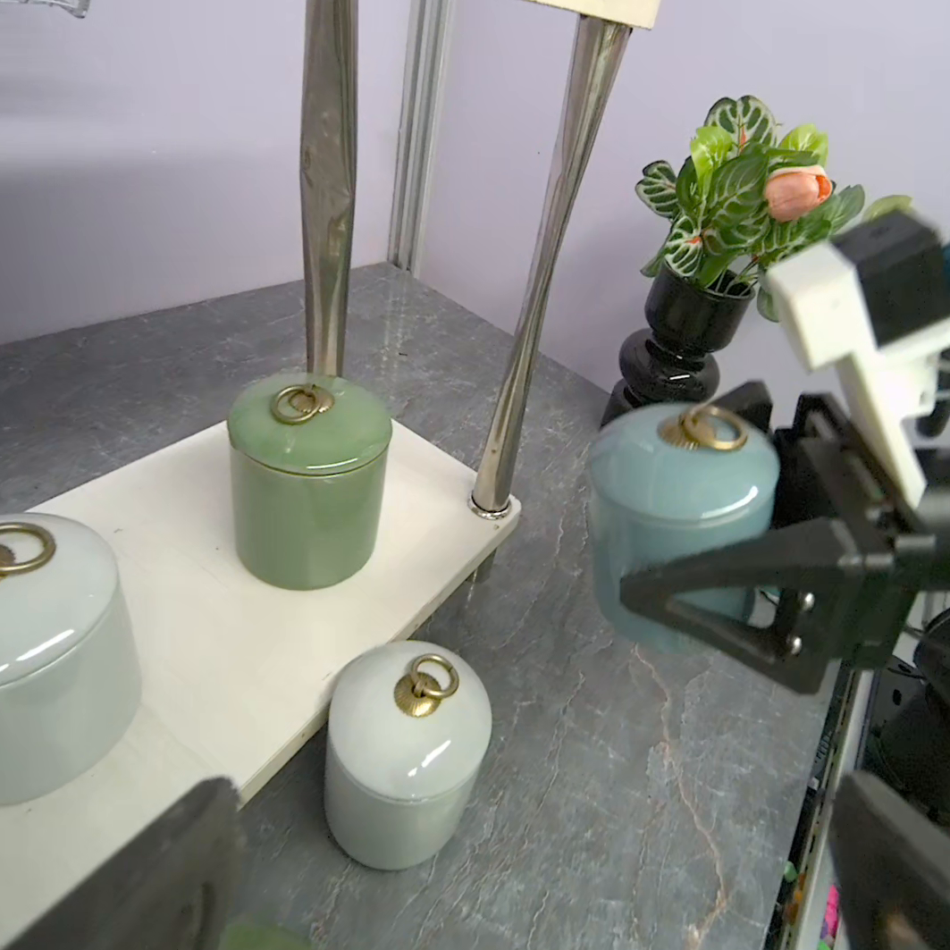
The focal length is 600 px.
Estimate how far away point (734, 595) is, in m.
0.212
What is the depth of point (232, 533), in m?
0.350
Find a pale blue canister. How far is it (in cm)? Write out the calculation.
Position in the image: (684, 467)
Edge pixels: (590, 527), (769, 527)
Apparent size = 769 - 590 = 179 px
Actual size ≈ 6.4 cm
Depth = focal length * actual size / apparent size = 600 * 6.4 / 179 = 21.5 cm
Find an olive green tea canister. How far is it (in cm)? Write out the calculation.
Position in the image: (308, 426)
Edge pixels: (291, 589), (315, 375)
Apparent size = sqrt((315 - 291)^2 + (589 - 375)^2) = 215 px
Actual size ≈ 10.8 cm
Depth = focal length * actual size / apparent size = 600 * 10.8 / 215 = 30.1 cm
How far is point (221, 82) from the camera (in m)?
0.607
